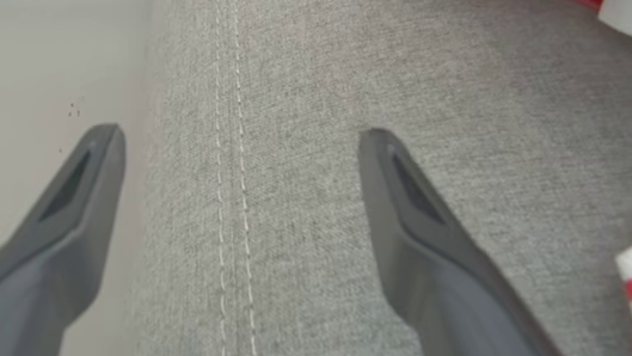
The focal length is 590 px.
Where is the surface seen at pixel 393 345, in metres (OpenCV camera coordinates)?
(0.015, 0.035, 0.133)

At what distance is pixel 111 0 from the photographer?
0.678 m

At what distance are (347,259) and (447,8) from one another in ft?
0.293

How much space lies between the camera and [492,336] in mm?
78

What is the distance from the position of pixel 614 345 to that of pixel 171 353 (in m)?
0.101

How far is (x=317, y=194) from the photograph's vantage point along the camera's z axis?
0.157 metres

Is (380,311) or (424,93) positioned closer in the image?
(380,311)

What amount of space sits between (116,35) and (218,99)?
0.515 meters

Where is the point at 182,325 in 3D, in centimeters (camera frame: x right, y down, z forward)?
(-3.6, 3.9, 16.0)

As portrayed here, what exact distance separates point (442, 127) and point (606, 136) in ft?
0.124

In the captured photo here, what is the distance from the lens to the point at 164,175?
0.196 m

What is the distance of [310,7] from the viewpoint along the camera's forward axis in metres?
0.196

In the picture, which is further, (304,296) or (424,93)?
(424,93)

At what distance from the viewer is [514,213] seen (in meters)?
0.144

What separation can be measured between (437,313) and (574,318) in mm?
58

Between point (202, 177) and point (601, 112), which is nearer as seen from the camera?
point (601, 112)

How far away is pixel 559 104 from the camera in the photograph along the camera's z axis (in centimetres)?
16.1

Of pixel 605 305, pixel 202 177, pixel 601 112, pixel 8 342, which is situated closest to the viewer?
pixel 8 342

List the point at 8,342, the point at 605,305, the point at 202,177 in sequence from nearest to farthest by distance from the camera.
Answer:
the point at 8,342 < the point at 605,305 < the point at 202,177

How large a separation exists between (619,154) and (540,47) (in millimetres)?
39

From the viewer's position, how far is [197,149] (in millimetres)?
186

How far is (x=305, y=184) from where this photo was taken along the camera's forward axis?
15.9cm

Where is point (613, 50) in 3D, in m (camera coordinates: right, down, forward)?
(0.081, -0.035, 0.171)
